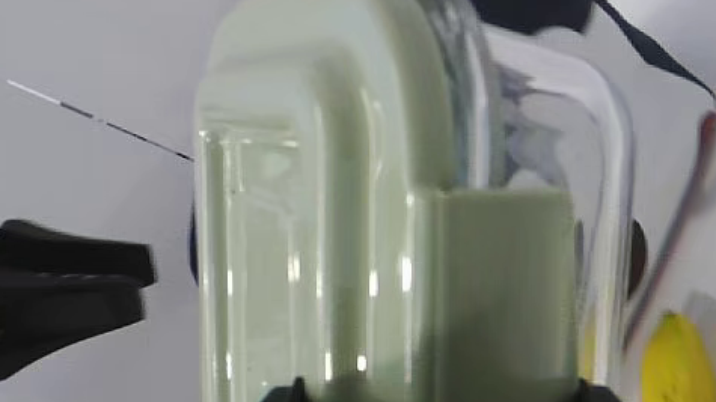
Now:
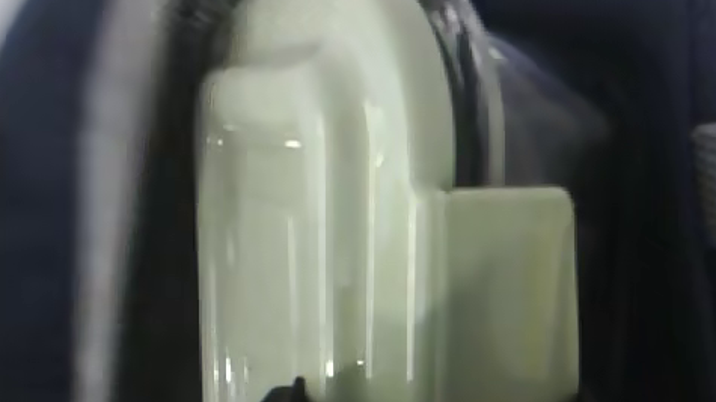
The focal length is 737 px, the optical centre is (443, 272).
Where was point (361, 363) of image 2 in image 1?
moved
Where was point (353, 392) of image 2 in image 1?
moved
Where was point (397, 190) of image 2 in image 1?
moved
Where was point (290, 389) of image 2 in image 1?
on the gripper
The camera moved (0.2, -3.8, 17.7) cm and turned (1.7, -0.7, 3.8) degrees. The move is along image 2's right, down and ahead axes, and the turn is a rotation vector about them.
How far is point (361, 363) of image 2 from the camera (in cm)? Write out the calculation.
Same point in image 1: it moved, so can't triangulate
Estimated depth: about 9.6 cm
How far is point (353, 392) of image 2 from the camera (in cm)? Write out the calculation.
Same point in image 1: it moved, so can't triangulate
Estimated depth: about 9.8 cm
